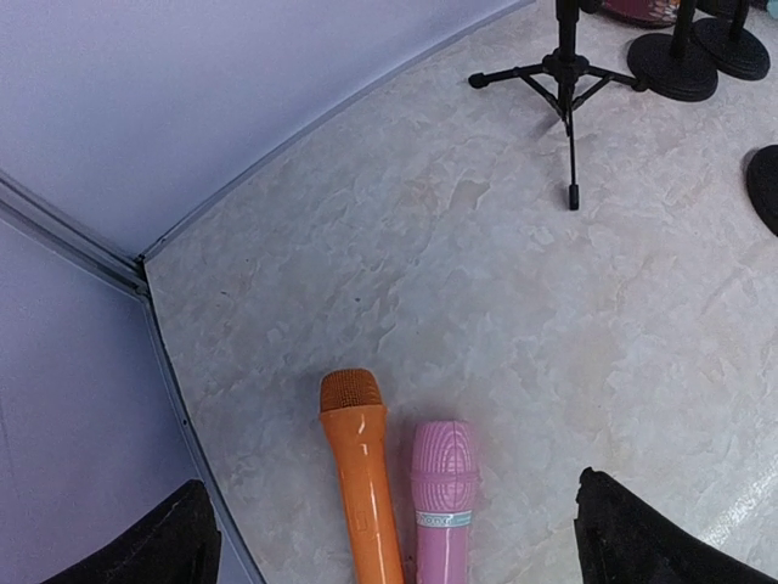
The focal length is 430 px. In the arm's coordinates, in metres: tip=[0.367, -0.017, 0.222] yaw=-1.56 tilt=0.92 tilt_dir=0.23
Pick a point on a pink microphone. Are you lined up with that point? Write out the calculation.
Pink microphone: at (444, 477)
Where the gripper would land if lowered vertically: (473, 485)
Offset right in the picture ≈ -0.016 m
Offset up in the picture ≈ 0.006 m
Picture right, in the arm's axes = (cos(yaw), sin(yaw)) = (cos(-1.56), sin(-1.56)) = (0.011, -1.000)
Picture up, in the arm's axes = (-sin(yaw), cos(yaw)) = (1.000, 0.011)
Move = offset right * picture right + offset up * picture up = -0.016 * (0.011, -1.000) + 0.006 * (1.000, 0.011) = (0.006, 0.016) m
Goal = tip + move = (0.367, -0.017) + (0.006, 0.016) = (0.373, -0.001) m
Distance to move = sqrt(0.006^2 + 0.016^2) = 0.017 m
Lined up (within 0.02 m)? 0.017 < 0.02, so yes
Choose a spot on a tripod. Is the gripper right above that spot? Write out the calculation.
Tripod: at (565, 66)
Where the gripper would land if lowered vertically: (473, 485)
Offset right in the picture ≈ 0.120 m
Offset up in the picture ≈ 0.306 m
Picture right, in the arm's axes = (cos(yaw), sin(yaw)) = (cos(-1.56), sin(-1.56)) = (0.011, -1.000)
Picture up, in the arm's axes = (-sin(yaw), cos(yaw)) = (1.000, 0.011)
Move = offset right * picture right + offset up * picture up = 0.120 * (0.011, -1.000) + 0.306 * (1.000, 0.011) = (0.307, -0.117) m
Goal = tip + move = (0.367, -0.017) + (0.307, -0.117) = (0.674, -0.134) m
Distance to move = sqrt(0.307^2 + (-0.117)^2) = 0.329 m
Lined up (within 0.02 m)? 0.329 >= 0.02, so no
